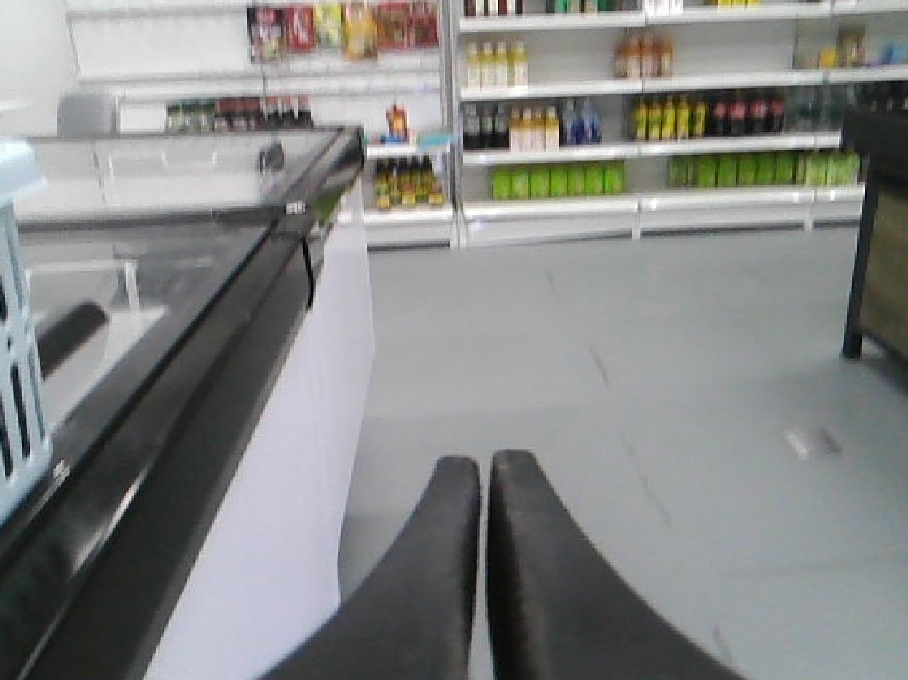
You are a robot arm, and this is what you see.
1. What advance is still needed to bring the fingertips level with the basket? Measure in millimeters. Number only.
211
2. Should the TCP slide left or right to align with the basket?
left
